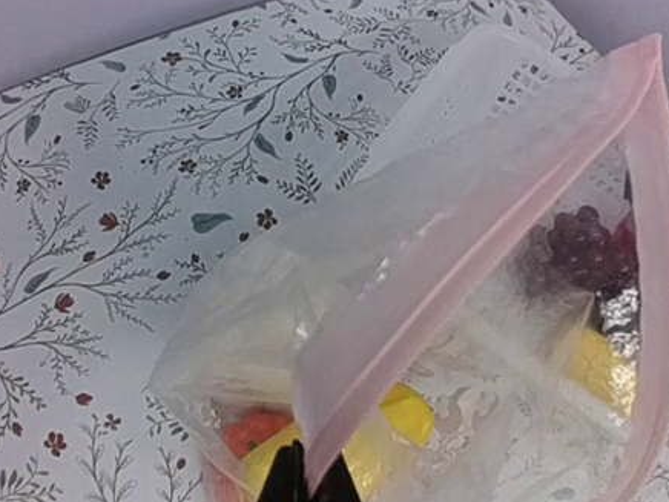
Is the target, the white basket at (419, 123), left or right of where the fingers are? Tell me briefly. My answer: right.
How far does the TCP still need to travel forward to reach the level of the white basket at (419, 123)? Use millimeters. Answer in a sentence. It's 281 mm.
